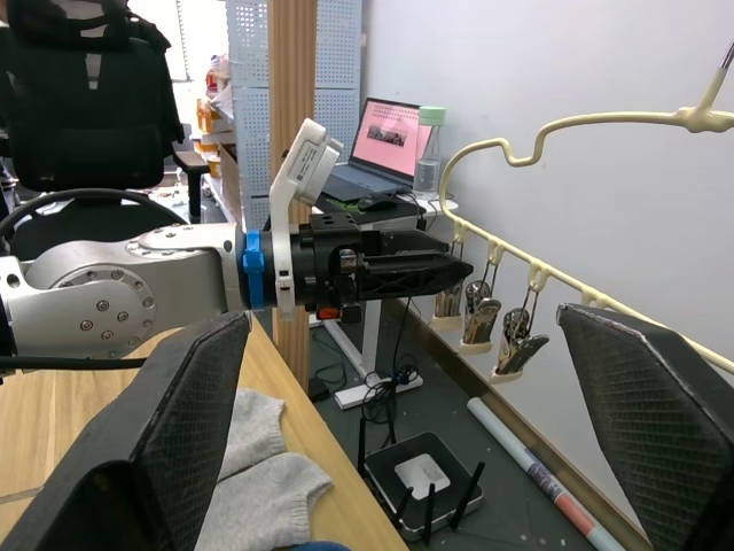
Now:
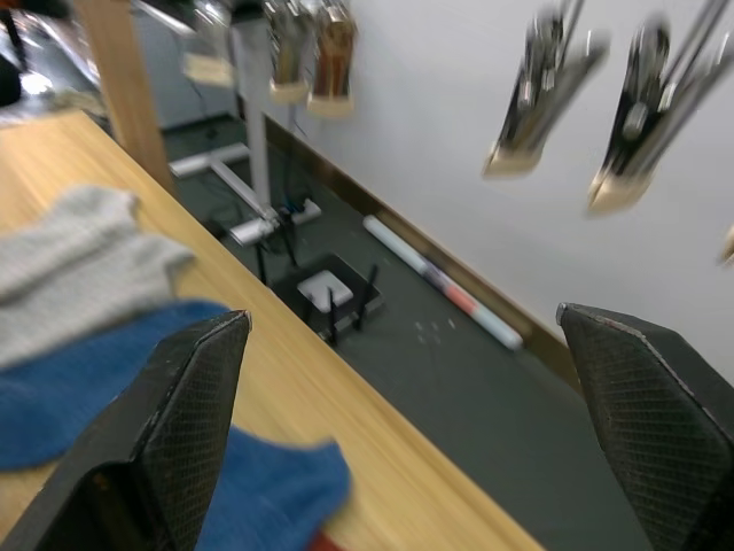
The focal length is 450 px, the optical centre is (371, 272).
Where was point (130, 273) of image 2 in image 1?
[275, 499]
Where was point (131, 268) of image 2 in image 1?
[275, 492]
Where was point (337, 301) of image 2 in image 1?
[436, 492]
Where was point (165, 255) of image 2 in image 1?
[309, 485]
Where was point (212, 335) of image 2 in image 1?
on the gripper
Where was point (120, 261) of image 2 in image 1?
[267, 482]
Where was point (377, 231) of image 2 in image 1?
[482, 415]
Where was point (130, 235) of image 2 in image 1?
[277, 452]
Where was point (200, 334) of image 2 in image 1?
on the gripper
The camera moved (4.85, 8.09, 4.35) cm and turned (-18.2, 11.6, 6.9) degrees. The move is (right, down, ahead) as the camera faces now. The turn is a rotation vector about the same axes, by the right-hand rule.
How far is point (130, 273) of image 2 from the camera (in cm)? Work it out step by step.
Match in image 1: (275, 499)
Lens distortion: small
With the camera's turn undone = (275, 499) rotated by (18.2, -11.6, -6.9) degrees = (209, 362)
Parallax in y = 362 - 273 = 89 px
Pixels from centre = 362 - 272 = 90 px
Depth = (focal length * move down - pixels from centre * move ahead) / parallax = (450 * 8.09 - 90 * 4.35) / 89 = (3640.5 - 391.5) / 89 = 3249 / 89 = 36.5 cm
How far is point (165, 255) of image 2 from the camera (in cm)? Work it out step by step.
Match in image 1: (309, 485)
Lens distortion: small
With the camera's turn undone = (309, 485) rotated by (18.2, -11.6, -6.9) degrees = (239, 344)
Parallax in y = 344 - 255 = 89 px
Pixels from centre = 344 - 272 = 72 px
Depth = (focal length * move down - pixels from centre * move ahead) / parallax = (450 * 8.09 - 72 * 4.35) / 89 = (3640.5 - 313.2) / 89 = 3327.3 / 89 = 37.4 cm
